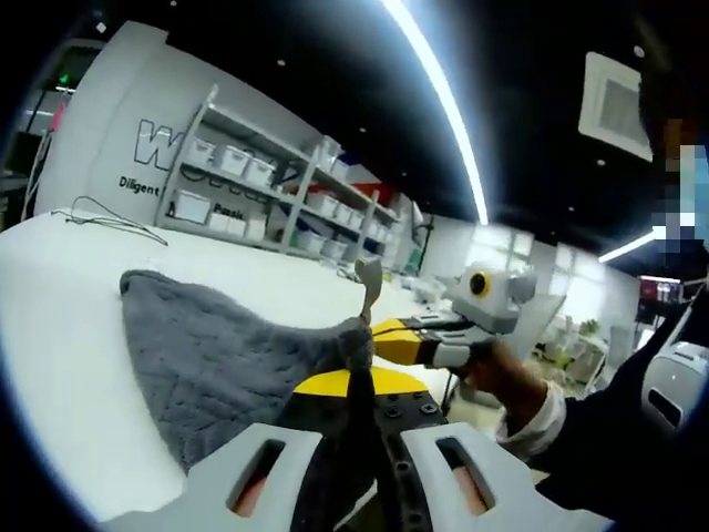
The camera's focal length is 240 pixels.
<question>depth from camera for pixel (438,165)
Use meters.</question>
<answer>About 3.674 meters.</answer>
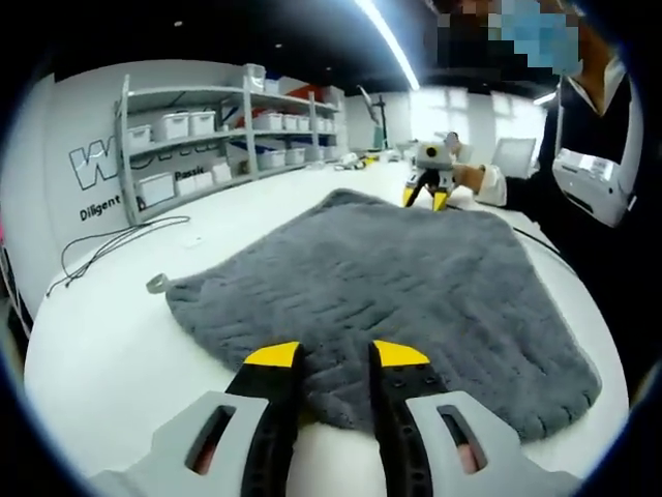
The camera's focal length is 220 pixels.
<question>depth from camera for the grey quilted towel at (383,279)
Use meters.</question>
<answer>About 0.178 meters.</answer>
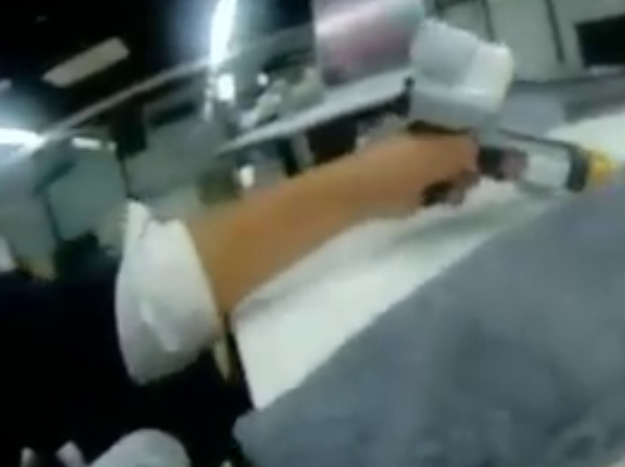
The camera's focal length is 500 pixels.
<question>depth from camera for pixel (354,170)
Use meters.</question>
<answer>About 0.381 meters.</answer>
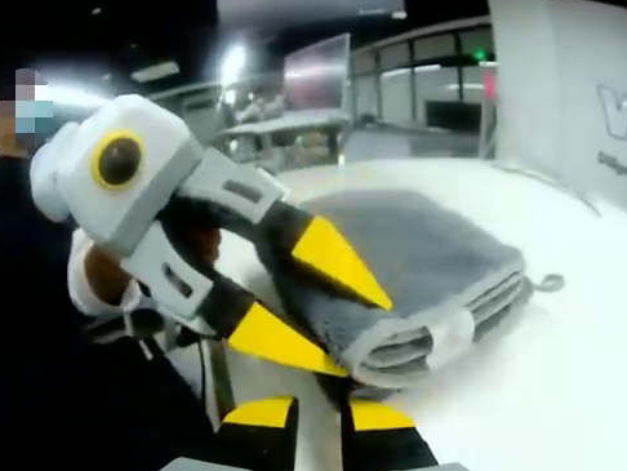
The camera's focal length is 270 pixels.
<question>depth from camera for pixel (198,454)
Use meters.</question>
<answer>About 0.052 meters.</answer>
